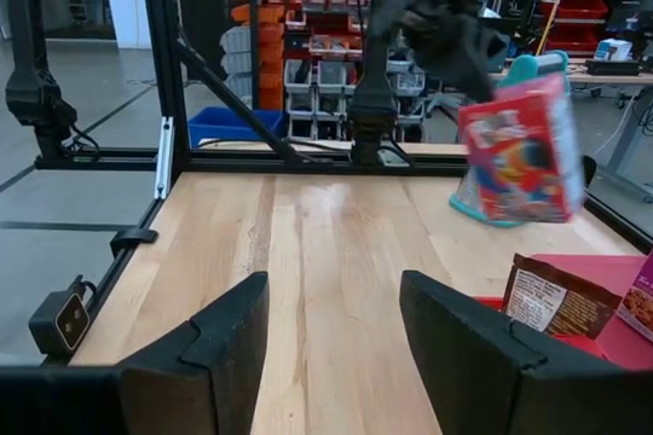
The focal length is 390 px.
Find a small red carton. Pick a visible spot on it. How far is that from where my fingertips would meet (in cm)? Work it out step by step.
Where the fingertips would meet: pixel (332, 286), depth: about 10.9 cm
Small red carton: pixel (518, 128), depth: about 31.8 cm
Forward = object depth - fingertip depth = 31.8 - 10.9 = 20.9 cm
Right of the fingertips: about 17.3 cm
Down from the fingertips: about -9.3 cm
Total distance = sqrt(forward^2 + right^2 + down^2) = sqrt(20.9^2 + 17.3^2 + (-9.3)^2) = 28.7 cm
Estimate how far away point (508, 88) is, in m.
0.344
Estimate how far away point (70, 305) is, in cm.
38.1
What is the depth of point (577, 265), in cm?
43.5
